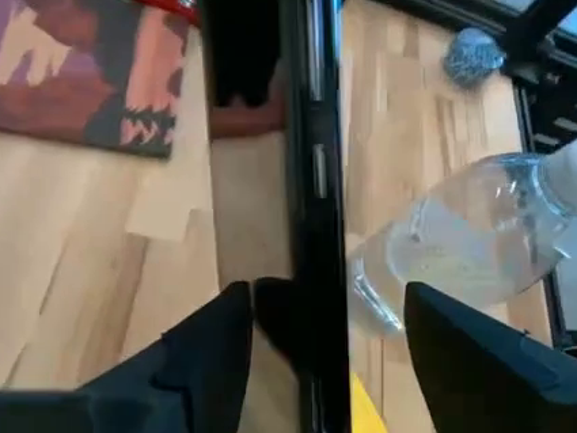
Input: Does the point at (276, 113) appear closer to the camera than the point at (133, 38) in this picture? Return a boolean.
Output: True
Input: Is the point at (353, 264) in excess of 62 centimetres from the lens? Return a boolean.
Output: False
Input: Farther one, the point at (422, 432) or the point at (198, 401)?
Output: The point at (422, 432).
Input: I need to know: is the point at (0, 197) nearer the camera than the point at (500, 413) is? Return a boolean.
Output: False
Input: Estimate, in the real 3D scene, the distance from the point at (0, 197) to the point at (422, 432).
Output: ~37 centimetres.
